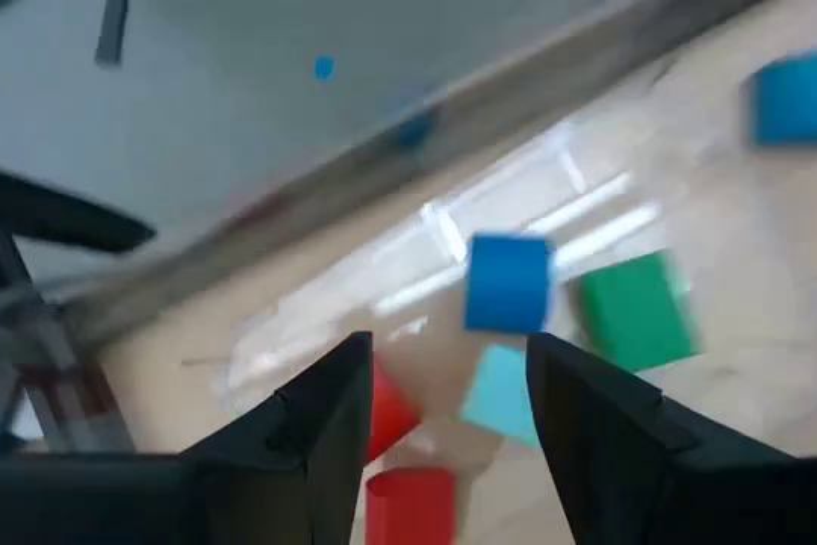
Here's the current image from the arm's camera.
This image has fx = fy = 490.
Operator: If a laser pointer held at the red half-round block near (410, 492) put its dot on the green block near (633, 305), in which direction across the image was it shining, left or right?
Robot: right
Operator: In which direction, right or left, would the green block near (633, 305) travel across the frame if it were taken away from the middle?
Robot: right
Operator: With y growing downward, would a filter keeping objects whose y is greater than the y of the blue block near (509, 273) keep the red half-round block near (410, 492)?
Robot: yes
